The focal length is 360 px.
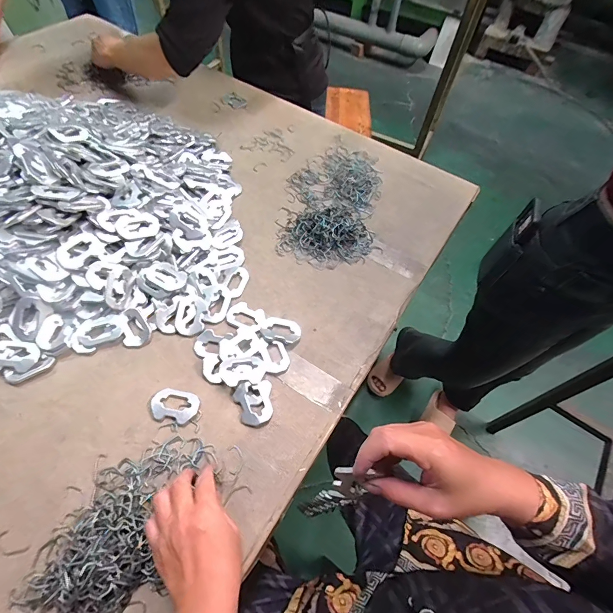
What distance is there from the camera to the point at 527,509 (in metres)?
0.291

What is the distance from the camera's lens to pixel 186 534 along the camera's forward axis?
33.4 centimetres

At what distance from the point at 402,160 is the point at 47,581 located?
0.873 m

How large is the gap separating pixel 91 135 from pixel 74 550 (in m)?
0.637

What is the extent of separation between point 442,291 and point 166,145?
4.534ft

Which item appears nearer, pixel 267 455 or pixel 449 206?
pixel 267 455

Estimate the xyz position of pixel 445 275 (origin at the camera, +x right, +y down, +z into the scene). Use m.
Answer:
(0.683, -0.152, 1.767)

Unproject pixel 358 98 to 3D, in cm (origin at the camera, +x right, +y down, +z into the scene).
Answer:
(17.4, -69.6, 120.8)

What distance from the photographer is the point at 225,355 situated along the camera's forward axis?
501 millimetres

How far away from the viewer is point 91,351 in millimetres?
499

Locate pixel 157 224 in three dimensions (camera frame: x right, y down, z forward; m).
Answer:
(-0.234, -0.129, 0.565)

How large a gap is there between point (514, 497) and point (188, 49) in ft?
2.966

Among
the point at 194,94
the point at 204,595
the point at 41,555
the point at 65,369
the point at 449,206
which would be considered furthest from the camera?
the point at 194,94

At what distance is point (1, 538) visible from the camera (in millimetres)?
380

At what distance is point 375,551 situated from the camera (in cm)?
51.1

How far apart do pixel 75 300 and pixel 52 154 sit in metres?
0.249

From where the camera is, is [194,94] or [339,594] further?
[194,94]

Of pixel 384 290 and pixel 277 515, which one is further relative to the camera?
pixel 384 290

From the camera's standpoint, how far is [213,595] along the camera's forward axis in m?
0.310

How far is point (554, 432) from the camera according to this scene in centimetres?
138.3

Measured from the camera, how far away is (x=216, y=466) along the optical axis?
434 millimetres

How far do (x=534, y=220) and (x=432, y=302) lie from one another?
1097mm

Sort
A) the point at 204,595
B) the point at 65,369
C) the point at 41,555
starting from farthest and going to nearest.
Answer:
the point at 65,369, the point at 41,555, the point at 204,595
